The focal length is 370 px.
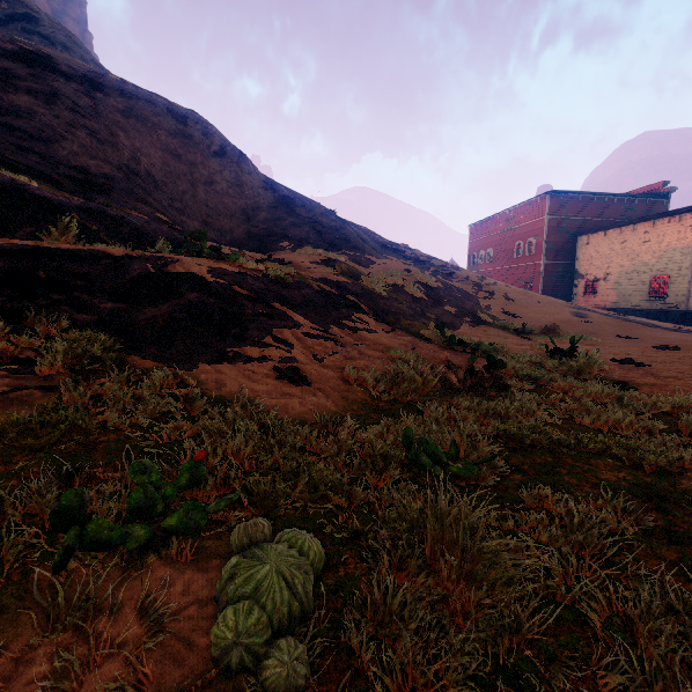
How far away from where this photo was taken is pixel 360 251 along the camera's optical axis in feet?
59.6

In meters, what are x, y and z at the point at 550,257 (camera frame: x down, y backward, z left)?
(-8.14, -33.86, -18.66)

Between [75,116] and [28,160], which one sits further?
[75,116]

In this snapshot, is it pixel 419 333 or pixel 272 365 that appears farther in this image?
pixel 419 333

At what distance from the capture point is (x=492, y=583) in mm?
1576

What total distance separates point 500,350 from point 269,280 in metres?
5.06

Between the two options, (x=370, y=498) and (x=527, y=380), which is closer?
(x=370, y=498)

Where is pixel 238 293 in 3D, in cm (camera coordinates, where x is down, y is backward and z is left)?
(-80, -555, 162)

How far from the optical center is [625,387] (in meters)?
5.67

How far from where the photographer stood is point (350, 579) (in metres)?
1.64

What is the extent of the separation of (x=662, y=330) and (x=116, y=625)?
20229mm

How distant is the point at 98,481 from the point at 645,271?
33.3m

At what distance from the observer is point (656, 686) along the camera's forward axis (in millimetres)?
1189

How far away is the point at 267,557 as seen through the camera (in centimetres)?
141

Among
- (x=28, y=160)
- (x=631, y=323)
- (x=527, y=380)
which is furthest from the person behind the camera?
(x=631, y=323)

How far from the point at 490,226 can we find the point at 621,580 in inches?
1854

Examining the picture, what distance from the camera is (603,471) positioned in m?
2.77

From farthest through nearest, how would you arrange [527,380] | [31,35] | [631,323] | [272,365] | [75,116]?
[31,35], [631,323], [75,116], [527,380], [272,365]

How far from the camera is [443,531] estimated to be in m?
1.65

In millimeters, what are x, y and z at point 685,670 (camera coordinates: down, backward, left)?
(1094, -1292, -1146)

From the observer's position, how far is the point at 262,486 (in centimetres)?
209

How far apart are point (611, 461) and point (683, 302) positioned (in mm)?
28325

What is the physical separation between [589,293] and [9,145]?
126 feet
